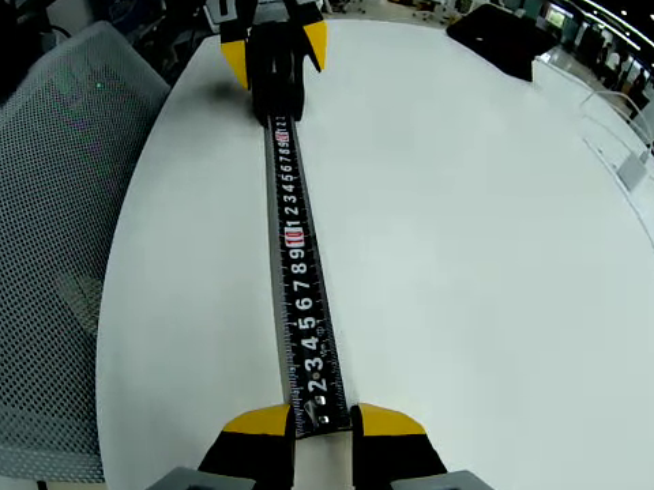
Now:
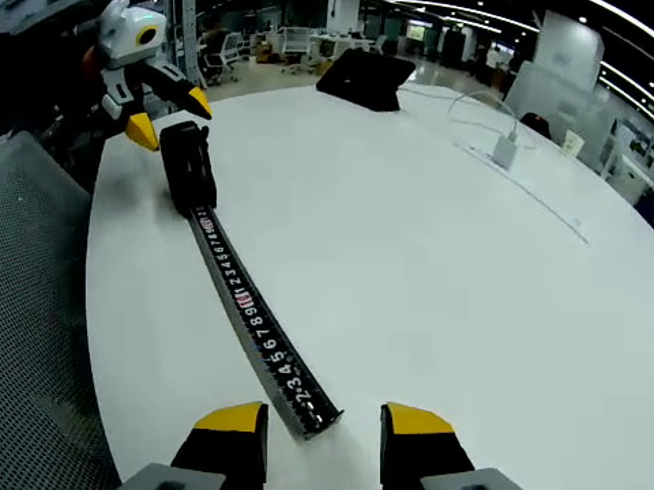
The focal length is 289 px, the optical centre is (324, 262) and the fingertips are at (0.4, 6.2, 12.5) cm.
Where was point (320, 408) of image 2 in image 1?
[330, 407]
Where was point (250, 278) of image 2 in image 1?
[310, 212]
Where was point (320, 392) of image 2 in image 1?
[339, 387]
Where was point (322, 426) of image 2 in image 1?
[322, 430]
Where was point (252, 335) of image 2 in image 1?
[286, 286]
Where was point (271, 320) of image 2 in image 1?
[317, 273]
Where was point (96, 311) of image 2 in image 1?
[132, 215]
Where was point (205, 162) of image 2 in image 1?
[295, 68]
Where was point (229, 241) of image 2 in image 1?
[301, 162]
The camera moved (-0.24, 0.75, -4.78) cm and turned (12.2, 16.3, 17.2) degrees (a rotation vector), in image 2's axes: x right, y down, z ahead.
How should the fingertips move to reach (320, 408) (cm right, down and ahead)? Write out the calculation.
Match in image 1: (330, 407)
Lens distortion: noticeable, but triangulation still works here
Corrected for the turn = (330, 407) rotated by (-12.2, -16.3, -17.2) degrees = (303, 500)
Parallax in y = 500 − 408 = 92 px
Pixels from centre = 500 − 262 = 238 px
Depth = (focal length × move down − pixels from centre × move ahead) / parallax = (289 × 0.75 − 238 × (-4.78)) / 92 = (216.75 − (-1137.64)) / 92 = 1354.39 / 92 = 14.7 cm
Right of the camera ≈ -0.2 cm
Down from the camera ≈ 8.1 cm
From the fingertips = (right, down, depth) − fingertips = (-0.2, 8.1, 14.7) − (0.4, 6.2, 12.5) = (-0.6, 1.9, 2.2) cm
Between the fingers? no
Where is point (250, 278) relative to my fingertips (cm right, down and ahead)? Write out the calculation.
Match in image 1: (310, 212)
Lens distortion: too large to triangulate
Depth by eye ≈ 21.3 cm
Right of the camera = (x − centre x) × depth / focal length = (250 − 324) × 21.3 / 289 = -5.5 cm
Down from the camera = (y − centre y) × depth / focal length = (278 − 262) × 21.3 / 289 = 1.2 cm
From the fingertips = (right, down, depth) − fingertips = (-5.5, 1.2, 21.3) − (0.4, 6.2, 12.5) = (-5.9, -5.0, 8.8) cm
Between the fingers? no
